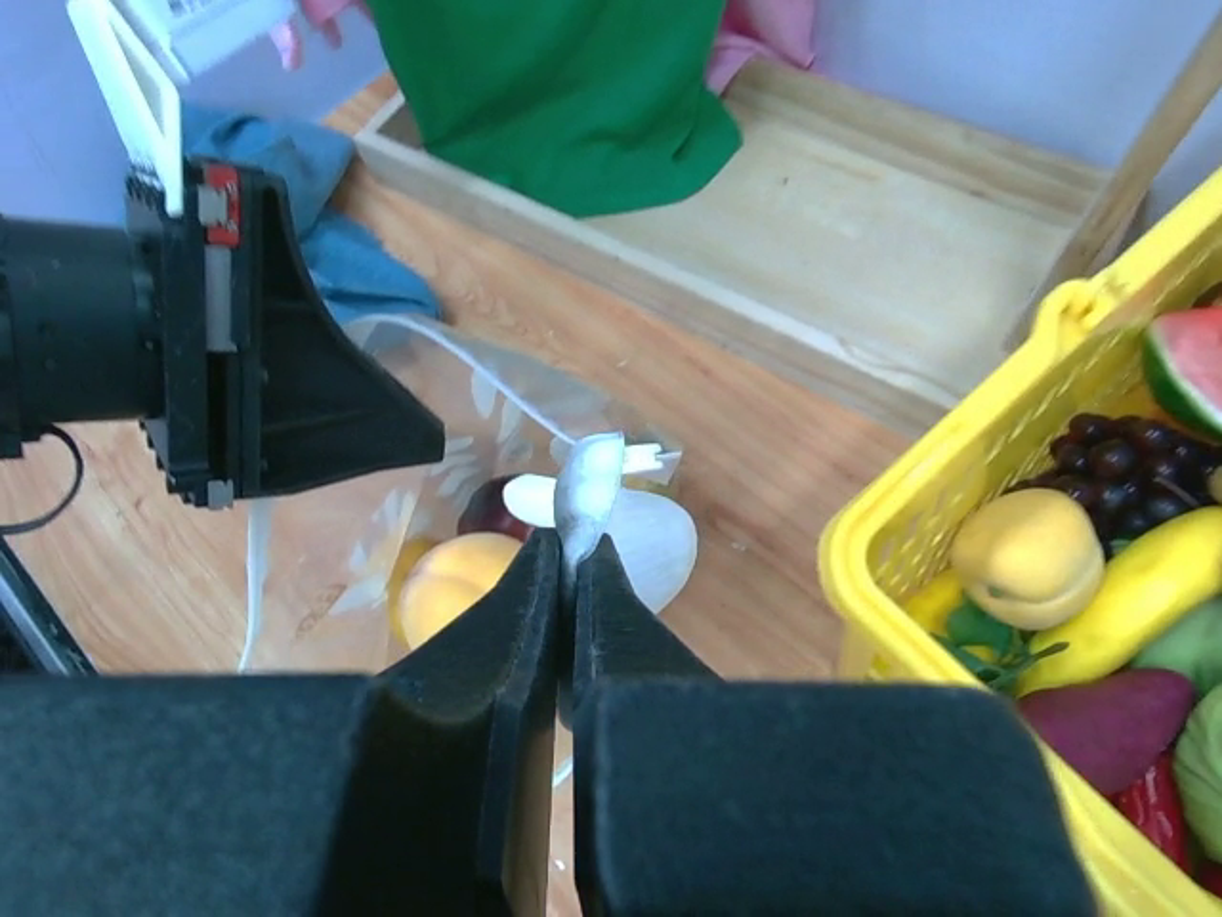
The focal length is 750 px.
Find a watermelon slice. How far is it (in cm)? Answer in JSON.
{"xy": [1180, 344], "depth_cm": 34.0}
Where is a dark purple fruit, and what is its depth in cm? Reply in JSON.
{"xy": [1114, 459], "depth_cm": 36.3}
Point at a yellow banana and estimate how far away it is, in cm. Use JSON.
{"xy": [1169, 572], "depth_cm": 33.4}
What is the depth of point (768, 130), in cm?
63.9
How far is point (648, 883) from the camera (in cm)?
2.9
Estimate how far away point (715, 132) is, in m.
0.626
